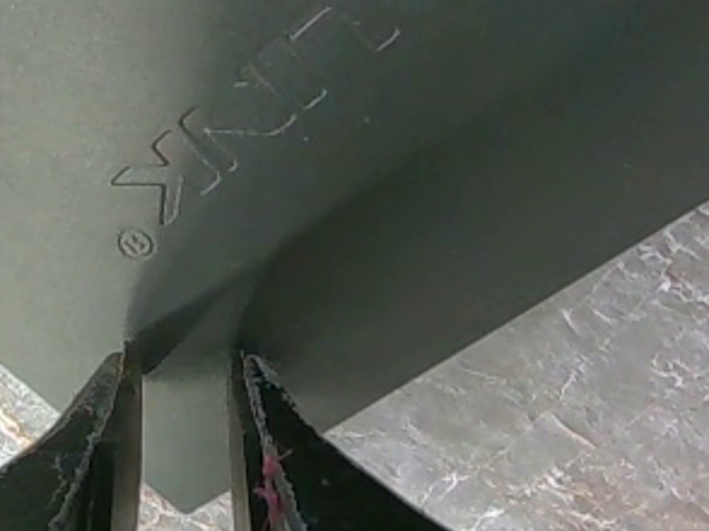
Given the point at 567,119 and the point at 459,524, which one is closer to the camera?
the point at 567,119

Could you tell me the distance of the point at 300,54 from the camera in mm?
124

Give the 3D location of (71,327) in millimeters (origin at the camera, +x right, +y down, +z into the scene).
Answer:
(-46, 10, 149)

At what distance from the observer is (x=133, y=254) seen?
14.2 centimetres

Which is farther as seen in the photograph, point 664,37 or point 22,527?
point 664,37

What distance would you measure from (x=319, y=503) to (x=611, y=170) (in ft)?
0.233

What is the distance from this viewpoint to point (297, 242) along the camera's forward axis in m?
0.141

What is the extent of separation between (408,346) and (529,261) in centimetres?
2.4

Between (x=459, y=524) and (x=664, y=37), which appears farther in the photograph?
(x=459, y=524)

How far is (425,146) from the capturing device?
0.133 metres

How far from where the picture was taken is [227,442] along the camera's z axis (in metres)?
0.164

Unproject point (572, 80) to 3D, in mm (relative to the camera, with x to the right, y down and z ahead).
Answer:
(28, -24, 129)

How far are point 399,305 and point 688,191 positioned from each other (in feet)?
0.144

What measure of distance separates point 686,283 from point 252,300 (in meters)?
0.075

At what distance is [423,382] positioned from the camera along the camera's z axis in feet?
0.604

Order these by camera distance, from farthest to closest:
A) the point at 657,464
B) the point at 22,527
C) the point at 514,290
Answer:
the point at 657,464, the point at 514,290, the point at 22,527

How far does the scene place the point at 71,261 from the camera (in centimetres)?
14.2

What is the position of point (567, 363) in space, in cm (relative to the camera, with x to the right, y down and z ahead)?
(3.8, 1.8, 18.1)

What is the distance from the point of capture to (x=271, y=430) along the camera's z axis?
0.113 meters

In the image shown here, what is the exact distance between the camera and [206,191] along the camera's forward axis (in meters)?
0.135

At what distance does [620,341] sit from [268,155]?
80 millimetres

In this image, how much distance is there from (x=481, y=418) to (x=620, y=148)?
0.070 m

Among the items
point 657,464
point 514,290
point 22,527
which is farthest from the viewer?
point 657,464
